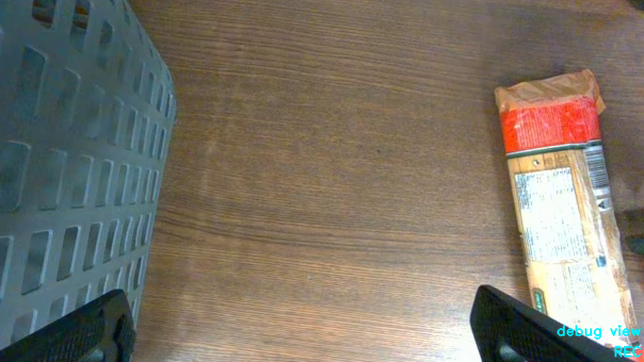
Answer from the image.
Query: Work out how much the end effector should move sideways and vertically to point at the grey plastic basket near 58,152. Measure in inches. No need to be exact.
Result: 5 to the left / 0 up
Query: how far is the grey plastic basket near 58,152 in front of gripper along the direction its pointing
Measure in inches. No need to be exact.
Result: 4
